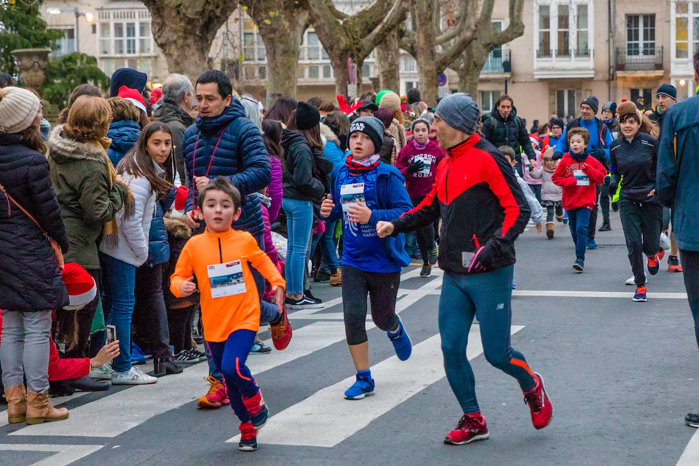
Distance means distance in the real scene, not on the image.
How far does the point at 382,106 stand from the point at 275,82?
20.0ft

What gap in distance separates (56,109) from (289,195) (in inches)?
352

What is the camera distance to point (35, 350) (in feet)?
20.3

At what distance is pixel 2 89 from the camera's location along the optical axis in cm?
610

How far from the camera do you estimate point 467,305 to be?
539cm

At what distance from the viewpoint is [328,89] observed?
6264 cm

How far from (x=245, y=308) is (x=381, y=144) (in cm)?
170

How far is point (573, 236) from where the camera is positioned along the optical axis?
43.1 ft

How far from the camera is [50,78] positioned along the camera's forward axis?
83.2 feet

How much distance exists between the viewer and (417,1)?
2649 cm

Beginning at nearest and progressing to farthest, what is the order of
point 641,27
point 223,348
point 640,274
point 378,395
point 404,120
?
point 223,348 < point 378,395 < point 640,274 < point 404,120 < point 641,27

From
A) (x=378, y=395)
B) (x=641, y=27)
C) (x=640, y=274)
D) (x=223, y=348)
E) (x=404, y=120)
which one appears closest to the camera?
(x=223, y=348)

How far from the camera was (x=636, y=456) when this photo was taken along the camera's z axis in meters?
5.11

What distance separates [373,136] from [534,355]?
2362 mm

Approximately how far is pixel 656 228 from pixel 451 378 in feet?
19.7

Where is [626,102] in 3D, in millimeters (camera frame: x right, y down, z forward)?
(3116, -1471, 11413)

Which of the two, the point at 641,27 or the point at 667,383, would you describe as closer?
the point at 667,383

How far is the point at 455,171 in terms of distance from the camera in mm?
5421

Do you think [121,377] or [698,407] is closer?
[698,407]

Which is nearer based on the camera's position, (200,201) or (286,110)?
(200,201)

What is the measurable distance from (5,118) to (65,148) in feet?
2.17

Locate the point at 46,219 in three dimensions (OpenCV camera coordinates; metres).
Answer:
(-1.82, -0.08, 6.05)

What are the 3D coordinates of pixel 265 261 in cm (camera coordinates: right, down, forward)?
(-47, 16, 562)
